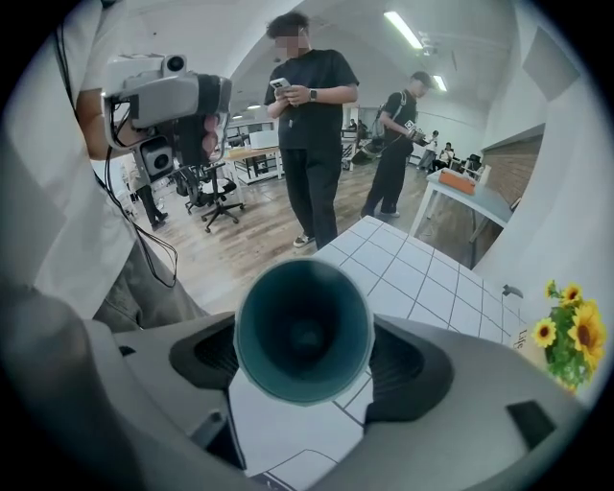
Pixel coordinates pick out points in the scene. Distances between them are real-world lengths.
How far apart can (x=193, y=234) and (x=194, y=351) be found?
213.2 centimetres

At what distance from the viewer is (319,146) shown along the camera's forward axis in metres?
0.750

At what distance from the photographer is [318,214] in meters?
0.999

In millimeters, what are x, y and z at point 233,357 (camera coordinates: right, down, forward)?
(-42, 67, 65)

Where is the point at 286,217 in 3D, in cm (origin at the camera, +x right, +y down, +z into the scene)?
(-24.3, -31.8, 180.2)

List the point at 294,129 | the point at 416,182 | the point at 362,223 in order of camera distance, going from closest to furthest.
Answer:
the point at 362,223, the point at 294,129, the point at 416,182

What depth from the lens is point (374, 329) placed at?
0.065 metres

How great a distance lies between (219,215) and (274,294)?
88.60 inches

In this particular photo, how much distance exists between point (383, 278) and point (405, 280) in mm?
43

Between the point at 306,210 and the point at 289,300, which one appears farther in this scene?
the point at 306,210

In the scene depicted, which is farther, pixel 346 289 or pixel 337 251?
pixel 337 251

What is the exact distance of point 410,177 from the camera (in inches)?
128.21

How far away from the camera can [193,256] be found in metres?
1.337

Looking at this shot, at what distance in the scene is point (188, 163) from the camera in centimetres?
12.7

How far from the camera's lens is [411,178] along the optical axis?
3.224 metres

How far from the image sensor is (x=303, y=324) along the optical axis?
0.114m

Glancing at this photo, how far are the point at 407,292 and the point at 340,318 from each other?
0.623ft

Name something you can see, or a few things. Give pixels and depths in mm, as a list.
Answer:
- cup [302,331]: 113 mm
